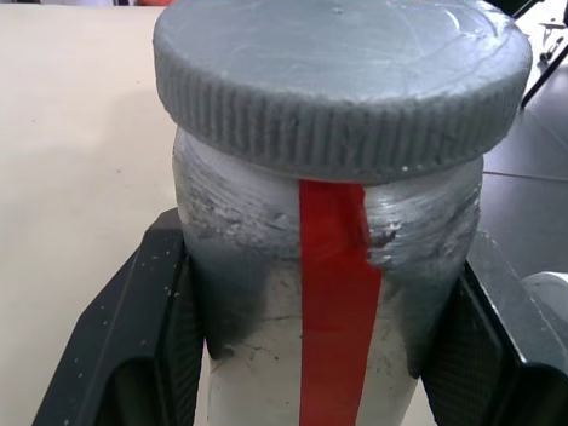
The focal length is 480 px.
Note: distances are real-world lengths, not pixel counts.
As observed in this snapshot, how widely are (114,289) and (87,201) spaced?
252 mm

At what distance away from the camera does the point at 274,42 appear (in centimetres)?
5.9

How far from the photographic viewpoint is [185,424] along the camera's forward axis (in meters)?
0.073

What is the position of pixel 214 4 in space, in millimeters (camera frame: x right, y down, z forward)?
(-10, -31, 68)

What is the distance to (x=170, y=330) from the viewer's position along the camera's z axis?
6.2 centimetres

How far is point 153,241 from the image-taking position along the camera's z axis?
0.243ft

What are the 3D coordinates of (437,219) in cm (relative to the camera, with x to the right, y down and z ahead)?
(1.9, 0.1, 6.0)

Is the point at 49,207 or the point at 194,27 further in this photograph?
the point at 49,207

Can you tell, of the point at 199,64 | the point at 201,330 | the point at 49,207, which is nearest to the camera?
the point at 199,64

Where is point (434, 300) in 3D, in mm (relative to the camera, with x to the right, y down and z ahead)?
(21, 12, 68)

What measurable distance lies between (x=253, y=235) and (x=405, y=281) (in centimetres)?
2.0

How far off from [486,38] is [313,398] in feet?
0.188

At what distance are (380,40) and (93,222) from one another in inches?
10.15

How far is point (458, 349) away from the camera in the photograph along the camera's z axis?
0.233ft

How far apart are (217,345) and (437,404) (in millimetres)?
37

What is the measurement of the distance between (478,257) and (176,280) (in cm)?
4.5

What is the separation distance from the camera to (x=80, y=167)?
0.327 m

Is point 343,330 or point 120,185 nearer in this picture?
point 343,330

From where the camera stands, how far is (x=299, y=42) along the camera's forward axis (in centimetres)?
6.0

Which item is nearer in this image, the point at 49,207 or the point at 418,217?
the point at 418,217

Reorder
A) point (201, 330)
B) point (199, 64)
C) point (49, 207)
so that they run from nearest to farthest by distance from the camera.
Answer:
point (199, 64), point (201, 330), point (49, 207)

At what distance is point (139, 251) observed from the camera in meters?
0.072

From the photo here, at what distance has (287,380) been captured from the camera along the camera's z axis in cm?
7.3
